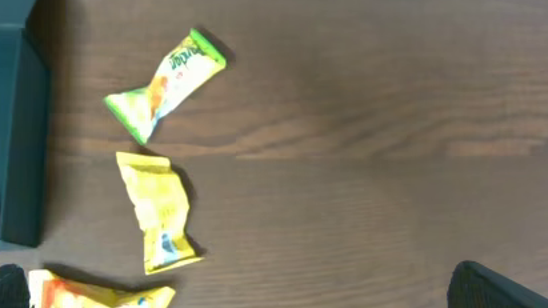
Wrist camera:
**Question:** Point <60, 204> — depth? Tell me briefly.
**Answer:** The camera is 0.388 metres from point <60, 204>.

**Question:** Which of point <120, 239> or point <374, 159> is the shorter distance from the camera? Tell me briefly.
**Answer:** I'd say point <120, 239>.

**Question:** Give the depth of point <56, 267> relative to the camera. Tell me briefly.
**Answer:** Its depth is about 0.373 metres.

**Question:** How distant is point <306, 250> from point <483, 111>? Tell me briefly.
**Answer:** roughly 0.258 metres

